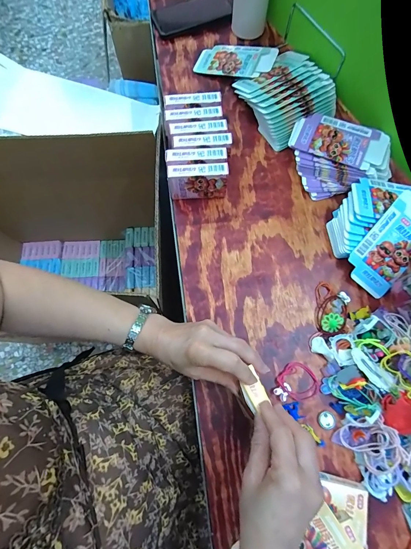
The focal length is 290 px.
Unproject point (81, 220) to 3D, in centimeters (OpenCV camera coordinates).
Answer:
(-36.3, -15.8, 86.0)

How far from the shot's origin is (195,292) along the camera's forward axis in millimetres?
460

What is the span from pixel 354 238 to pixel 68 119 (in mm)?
777

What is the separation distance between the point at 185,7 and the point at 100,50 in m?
1.012

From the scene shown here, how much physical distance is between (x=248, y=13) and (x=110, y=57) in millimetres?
1047

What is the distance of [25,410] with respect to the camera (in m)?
0.210

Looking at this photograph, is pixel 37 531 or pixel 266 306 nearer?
pixel 37 531

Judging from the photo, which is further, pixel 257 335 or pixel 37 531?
pixel 257 335

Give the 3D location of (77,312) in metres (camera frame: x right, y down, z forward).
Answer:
(-0.146, 0.043, 0.334)

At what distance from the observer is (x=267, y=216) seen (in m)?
0.495

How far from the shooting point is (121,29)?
719 millimetres

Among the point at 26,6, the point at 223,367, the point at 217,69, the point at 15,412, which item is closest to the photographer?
the point at 15,412

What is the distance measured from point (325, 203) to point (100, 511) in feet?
1.699

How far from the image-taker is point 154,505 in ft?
1.152

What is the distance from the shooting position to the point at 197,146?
1.495ft

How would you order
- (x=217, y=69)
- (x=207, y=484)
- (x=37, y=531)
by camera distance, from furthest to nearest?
(x=217, y=69), (x=207, y=484), (x=37, y=531)

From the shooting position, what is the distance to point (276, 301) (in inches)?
17.93

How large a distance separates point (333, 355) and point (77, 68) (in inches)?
64.65

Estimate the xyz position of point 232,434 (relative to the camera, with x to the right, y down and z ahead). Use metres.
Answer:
(0.038, 0.221, 0.406)

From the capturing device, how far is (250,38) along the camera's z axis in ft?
1.992

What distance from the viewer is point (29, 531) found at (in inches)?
6.71

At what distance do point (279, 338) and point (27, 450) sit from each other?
34.0cm

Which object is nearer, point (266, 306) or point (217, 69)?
point (266, 306)
